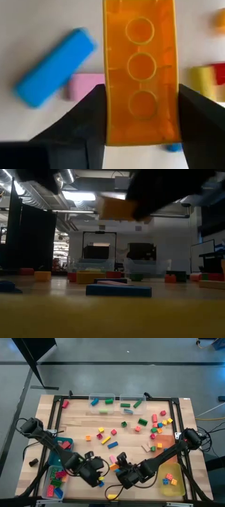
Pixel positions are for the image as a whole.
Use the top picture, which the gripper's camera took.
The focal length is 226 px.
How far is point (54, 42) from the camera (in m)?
0.195
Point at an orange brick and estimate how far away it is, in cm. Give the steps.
Position in the image: (139, 68)
Endpoints: (104, 71), (177, 68)
Apparent size = √((177 - 104)² + (71 - 68)²) = 73 px
Real size ≈ 3.2 cm
Distance from the camera = focal length × real size / apparent size = 226 × 3.2 / 73 = 9.9 cm
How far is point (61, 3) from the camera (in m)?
0.200
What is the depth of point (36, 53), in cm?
18.5
